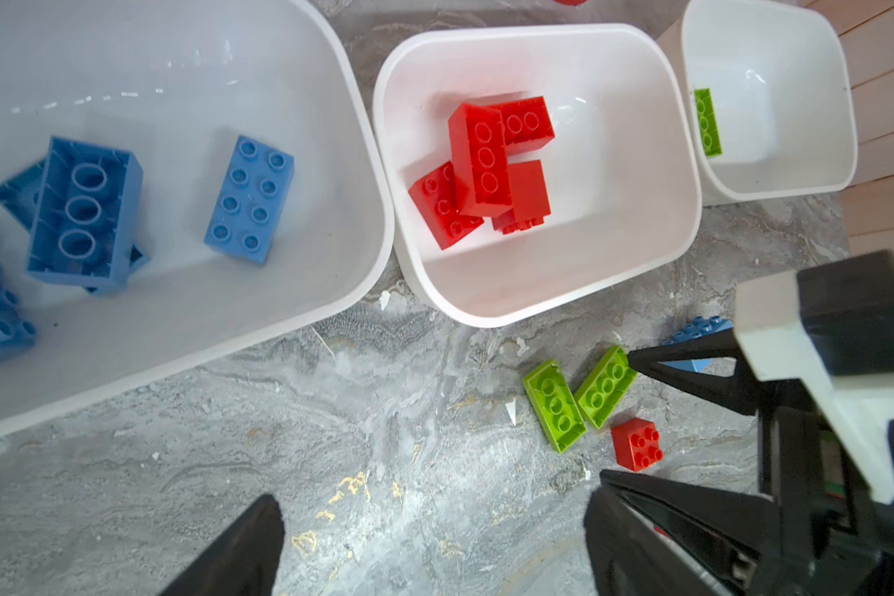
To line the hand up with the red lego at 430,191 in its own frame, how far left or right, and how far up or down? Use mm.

left by 2 mm / up by 40 mm

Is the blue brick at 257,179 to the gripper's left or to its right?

left

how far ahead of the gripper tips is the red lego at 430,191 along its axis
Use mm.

186 mm

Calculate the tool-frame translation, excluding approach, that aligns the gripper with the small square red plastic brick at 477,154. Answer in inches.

right by 1.1 in / up by 2.4 in

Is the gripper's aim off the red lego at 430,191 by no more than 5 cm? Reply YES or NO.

YES

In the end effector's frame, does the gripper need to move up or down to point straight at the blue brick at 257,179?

up

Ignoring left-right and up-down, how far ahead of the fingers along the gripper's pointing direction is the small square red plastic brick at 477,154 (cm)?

18.2 cm

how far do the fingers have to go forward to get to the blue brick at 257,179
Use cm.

15.6 cm

